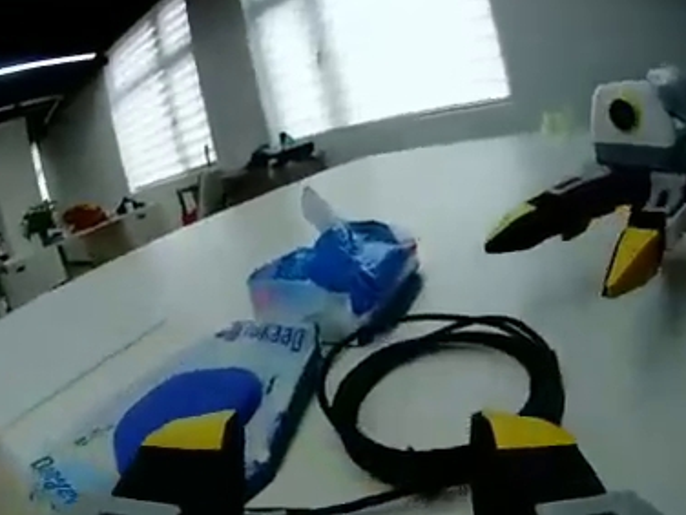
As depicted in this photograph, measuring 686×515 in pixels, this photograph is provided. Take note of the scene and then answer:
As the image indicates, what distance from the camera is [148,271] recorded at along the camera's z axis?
0.663 metres

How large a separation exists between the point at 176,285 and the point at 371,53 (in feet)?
7.310

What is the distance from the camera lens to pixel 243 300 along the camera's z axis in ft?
1.393

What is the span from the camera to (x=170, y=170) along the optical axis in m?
3.672

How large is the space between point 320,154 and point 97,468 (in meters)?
2.675

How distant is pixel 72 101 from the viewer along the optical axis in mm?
4314

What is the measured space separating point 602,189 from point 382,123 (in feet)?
7.453

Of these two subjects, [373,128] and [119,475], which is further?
[373,128]

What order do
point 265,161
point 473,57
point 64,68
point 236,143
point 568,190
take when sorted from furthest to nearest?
point 64,68 → point 236,143 → point 265,161 → point 473,57 → point 568,190

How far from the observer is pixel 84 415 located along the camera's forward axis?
0.251 m

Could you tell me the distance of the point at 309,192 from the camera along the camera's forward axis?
1.130ft

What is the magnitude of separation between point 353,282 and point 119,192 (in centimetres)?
489.3

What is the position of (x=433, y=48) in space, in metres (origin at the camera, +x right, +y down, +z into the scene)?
(0.531, -1.251, 2.034)

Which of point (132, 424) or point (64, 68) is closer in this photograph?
point (132, 424)

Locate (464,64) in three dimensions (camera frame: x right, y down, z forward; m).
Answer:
(0.699, -1.120, 1.976)

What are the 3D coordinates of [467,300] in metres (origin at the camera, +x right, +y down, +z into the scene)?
(0.101, 0.036, 0.303)

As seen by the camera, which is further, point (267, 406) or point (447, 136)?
point (447, 136)

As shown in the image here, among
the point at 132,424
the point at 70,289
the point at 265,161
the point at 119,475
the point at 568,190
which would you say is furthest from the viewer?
the point at 265,161

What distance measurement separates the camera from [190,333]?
368mm

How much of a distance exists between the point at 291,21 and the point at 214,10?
88.0 centimetres

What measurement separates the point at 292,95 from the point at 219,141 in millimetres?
866

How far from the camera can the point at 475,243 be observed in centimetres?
41.2

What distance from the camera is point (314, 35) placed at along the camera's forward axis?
2409 mm
